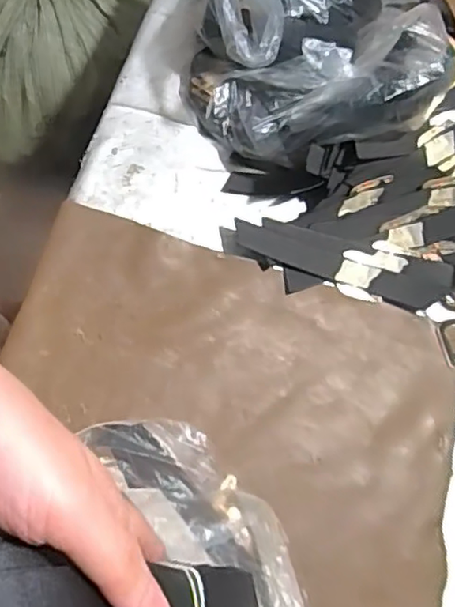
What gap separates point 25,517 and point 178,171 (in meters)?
0.521

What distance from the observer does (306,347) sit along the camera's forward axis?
67.7 cm

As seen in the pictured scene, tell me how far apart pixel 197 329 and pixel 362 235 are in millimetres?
221

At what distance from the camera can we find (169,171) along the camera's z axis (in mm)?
684

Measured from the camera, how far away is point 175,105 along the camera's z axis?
2.299 ft

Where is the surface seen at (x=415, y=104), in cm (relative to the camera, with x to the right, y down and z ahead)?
(19.0, -21.0, 61.7)

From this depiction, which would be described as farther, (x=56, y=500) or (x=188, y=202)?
(x=188, y=202)

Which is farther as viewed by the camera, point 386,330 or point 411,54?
point 386,330

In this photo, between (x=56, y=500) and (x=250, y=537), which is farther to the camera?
(x=250, y=537)

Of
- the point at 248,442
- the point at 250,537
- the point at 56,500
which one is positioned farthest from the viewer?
the point at 248,442

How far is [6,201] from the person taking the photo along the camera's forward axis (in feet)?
4.350

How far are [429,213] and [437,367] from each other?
0.163 metres

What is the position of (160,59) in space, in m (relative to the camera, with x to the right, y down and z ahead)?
(-0.084, -0.319, 0.709)

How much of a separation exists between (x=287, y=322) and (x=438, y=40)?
0.333 m

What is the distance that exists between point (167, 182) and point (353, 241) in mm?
220

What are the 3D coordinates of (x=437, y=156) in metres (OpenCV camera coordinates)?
(0.231, -0.174, 0.697)

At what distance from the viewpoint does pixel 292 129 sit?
0.637 meters

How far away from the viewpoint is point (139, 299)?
0.642 m

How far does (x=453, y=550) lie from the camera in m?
0.676

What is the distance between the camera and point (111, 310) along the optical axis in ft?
2.084

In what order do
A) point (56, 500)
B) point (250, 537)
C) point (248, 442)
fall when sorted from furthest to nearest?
point (248, 442), point (250, 537), point (56, 500)

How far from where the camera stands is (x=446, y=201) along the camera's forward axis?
700mm

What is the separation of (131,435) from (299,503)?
0.180 m
